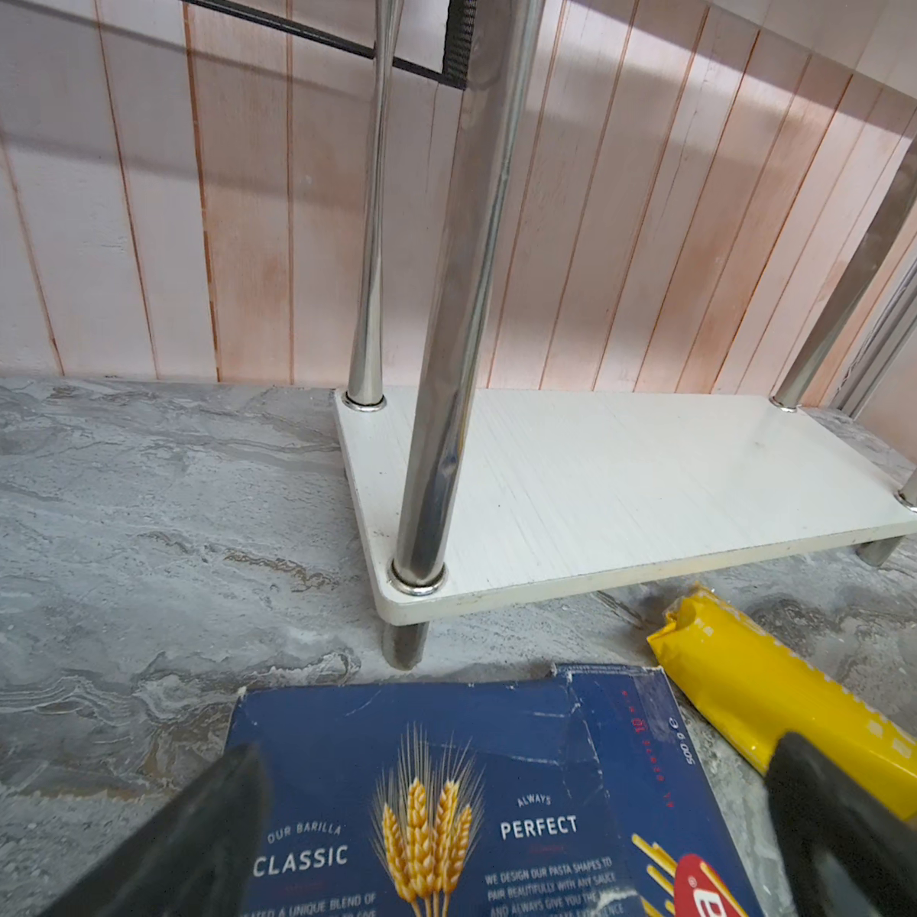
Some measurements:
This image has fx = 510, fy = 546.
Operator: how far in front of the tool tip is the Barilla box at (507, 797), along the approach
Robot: Roughly 5.2 cm.
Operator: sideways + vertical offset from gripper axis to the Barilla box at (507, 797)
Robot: 0.4 cm to the left and 9.3 cm down.
